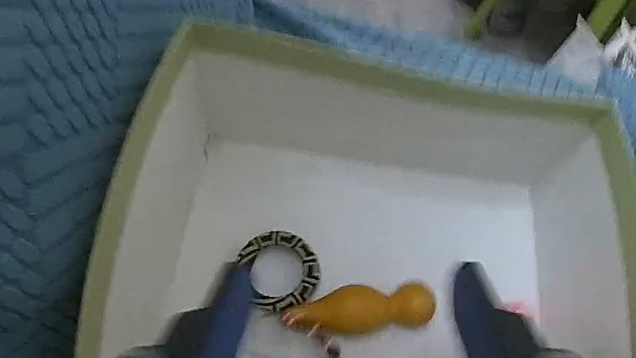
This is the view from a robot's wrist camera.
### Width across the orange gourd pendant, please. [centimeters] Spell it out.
Three centimetres

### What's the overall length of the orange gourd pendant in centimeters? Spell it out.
Eight centimetres

